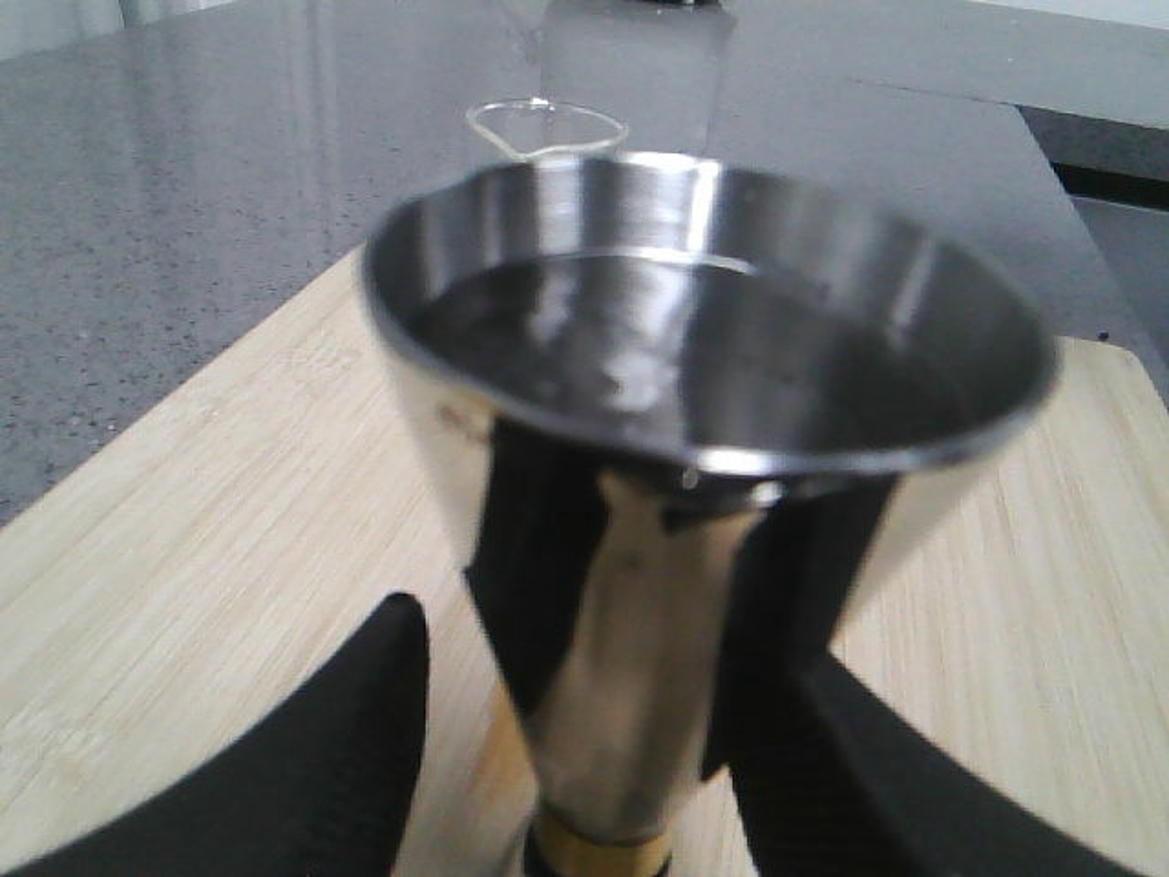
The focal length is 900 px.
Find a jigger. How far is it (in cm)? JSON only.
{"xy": [700, 388], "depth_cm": 9.8}
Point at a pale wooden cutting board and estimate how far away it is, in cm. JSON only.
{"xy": [205, 561], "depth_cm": 19.6}
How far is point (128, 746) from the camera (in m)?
0.158
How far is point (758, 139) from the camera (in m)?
0.566
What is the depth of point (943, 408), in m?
0.086
